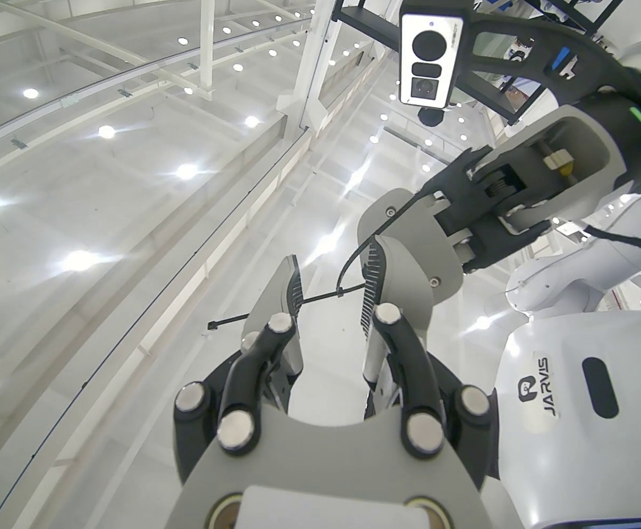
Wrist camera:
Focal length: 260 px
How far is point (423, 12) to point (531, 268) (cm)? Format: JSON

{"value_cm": 52.3}

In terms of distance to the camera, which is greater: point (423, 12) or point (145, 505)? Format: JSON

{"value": "point (145, 505)"}

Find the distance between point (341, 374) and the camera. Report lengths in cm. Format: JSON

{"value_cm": 407.7}

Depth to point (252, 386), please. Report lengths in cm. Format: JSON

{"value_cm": 7.1}

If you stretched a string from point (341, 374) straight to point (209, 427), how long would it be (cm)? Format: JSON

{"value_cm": 437.6}

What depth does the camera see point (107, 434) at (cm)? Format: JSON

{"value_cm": 369.5}

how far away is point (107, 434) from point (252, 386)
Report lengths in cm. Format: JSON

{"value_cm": 546.0}

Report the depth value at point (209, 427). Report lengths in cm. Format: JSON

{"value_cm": 7.0}

